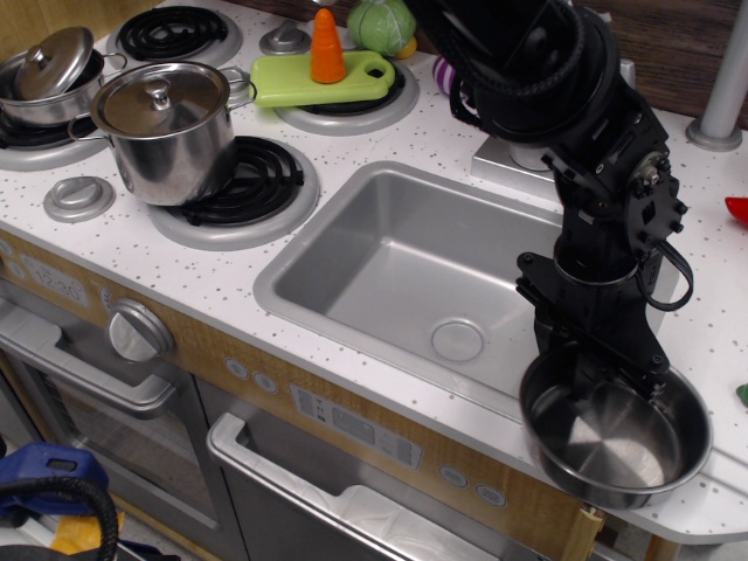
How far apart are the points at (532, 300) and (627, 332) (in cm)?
6.7
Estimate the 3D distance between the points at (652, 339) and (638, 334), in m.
0.007
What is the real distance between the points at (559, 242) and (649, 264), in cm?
4.8
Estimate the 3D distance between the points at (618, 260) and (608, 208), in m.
0.03
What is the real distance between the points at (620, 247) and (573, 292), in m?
0.04
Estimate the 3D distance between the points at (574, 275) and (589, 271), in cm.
0.7
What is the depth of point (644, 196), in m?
0.30
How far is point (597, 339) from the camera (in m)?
0.37
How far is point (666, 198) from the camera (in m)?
0.31
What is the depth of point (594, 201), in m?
0.32
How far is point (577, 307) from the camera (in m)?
0.37
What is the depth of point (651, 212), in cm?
31.5
